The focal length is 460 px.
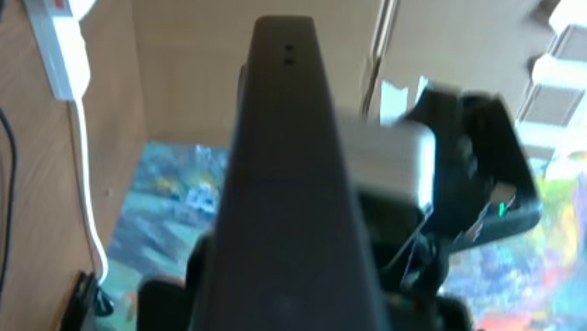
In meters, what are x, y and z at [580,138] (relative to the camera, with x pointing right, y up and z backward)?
(0.587, 0.053, -1.004)

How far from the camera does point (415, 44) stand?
84.8 cm

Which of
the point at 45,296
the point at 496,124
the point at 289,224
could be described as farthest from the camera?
the point at 45,296

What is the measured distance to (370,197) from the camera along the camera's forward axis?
0.375 ft

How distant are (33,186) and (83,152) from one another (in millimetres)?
116

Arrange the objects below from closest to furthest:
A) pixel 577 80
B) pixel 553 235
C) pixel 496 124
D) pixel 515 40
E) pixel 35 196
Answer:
1. pixel 496 124
2. pixel 35 196
3. pixel 515 40
4. pixel 577 80
5. pixel 553 235

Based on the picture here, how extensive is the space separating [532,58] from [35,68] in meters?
0.82

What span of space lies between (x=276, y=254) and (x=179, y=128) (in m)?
0.91

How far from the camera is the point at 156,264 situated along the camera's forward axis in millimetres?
1189

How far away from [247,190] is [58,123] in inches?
19.35

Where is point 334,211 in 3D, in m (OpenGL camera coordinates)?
(0.006, -0.007, -0.068)

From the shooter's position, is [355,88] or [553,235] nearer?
[355,88]

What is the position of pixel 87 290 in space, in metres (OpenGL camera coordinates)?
(-0.268, -0.163, -0.564)

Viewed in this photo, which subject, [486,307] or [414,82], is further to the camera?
[486,307]

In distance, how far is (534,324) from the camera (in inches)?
56.36

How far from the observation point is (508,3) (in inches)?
32.06

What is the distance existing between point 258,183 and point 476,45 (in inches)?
34.66

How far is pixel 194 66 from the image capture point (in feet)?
2.78

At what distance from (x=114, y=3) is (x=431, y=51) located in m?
0.55

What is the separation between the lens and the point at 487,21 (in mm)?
832

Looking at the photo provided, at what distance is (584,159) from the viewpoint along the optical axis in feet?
3.41

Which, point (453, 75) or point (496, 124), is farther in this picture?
point (453, 75)

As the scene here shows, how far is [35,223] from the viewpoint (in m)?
0.44
